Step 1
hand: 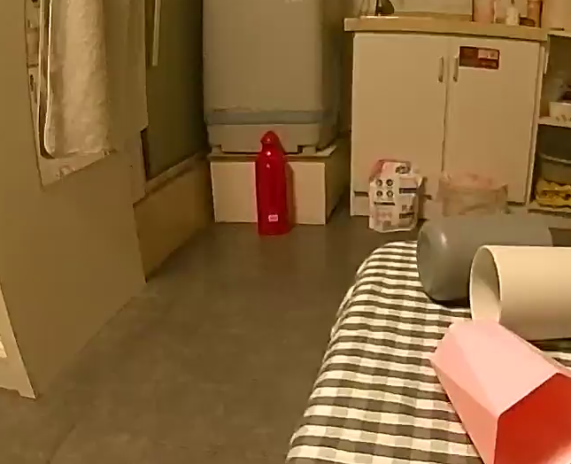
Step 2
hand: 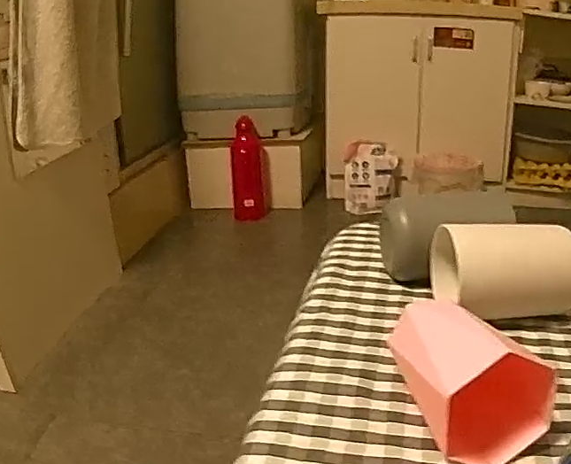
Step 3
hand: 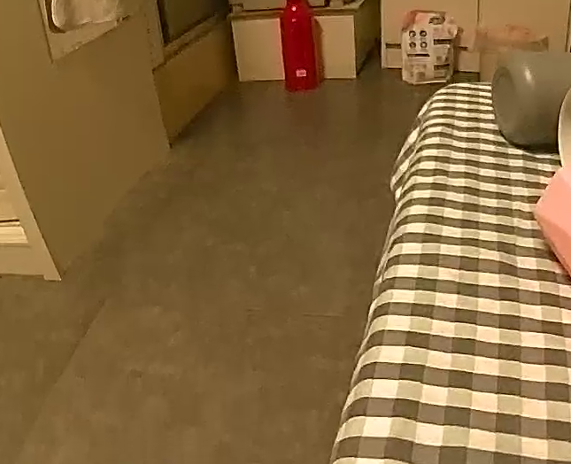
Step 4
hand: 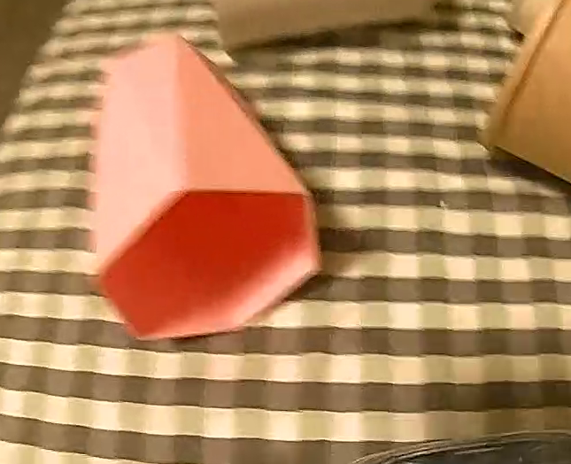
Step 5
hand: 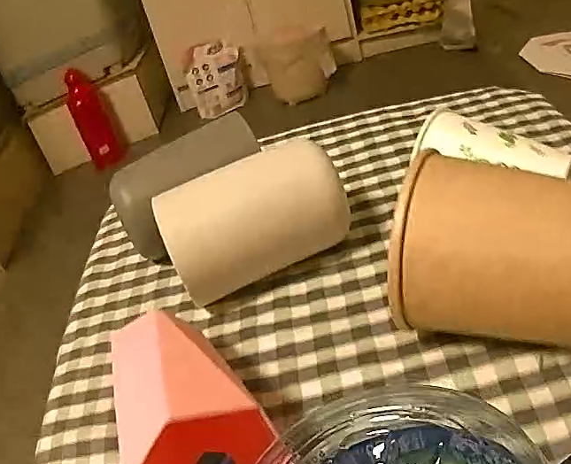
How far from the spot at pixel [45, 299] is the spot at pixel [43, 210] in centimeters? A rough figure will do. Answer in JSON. {"value_cm": 55}
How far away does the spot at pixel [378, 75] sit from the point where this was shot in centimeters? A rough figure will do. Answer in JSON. {"value_cm": 179}
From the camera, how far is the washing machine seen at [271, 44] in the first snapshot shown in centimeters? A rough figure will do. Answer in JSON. {"value_cm": 191}
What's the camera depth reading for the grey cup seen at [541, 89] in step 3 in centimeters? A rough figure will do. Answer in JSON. {"value_cm": 32}
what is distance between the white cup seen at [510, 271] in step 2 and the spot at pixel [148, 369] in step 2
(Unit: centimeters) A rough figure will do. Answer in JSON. {"value_cm": 102}
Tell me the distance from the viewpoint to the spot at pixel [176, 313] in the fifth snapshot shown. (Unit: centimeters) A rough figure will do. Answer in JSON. {"value_cm": 33}
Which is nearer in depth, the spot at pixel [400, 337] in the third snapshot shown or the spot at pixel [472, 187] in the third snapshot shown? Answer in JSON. {"value": "spot at pixel [400, 337] in the third snapshot shown"}
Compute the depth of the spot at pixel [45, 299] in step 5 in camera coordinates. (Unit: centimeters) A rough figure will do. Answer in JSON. {"value_cm": 134}
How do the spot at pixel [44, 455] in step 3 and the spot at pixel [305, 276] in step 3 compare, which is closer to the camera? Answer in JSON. {"value": "spot at pixel [44, 455] in step 3"}
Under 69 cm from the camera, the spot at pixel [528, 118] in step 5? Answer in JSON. {"value": true}
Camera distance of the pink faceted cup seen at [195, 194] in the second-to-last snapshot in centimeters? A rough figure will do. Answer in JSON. {"value_cm": 13}
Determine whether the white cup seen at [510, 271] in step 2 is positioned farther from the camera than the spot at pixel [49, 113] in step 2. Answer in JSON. {"value": false}
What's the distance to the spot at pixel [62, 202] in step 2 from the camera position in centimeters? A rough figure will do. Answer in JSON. {"value_cm": 136}
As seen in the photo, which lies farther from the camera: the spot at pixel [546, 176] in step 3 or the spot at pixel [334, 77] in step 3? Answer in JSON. {"value": "spot at pixel [334, 77] in step 3"}
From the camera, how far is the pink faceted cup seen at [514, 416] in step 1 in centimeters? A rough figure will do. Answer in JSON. {"value_cm": 22}
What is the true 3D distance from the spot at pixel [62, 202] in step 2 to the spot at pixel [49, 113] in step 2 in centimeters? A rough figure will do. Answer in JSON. {"value_cm": 25}
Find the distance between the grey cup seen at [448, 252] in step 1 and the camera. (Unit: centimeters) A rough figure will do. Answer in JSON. {"value_cm": 40}
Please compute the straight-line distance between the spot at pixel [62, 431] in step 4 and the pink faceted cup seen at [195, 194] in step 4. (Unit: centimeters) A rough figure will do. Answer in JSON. {"value_cm": 10}
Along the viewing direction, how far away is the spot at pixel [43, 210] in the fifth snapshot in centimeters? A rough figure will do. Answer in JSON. {"value_cm": 178}
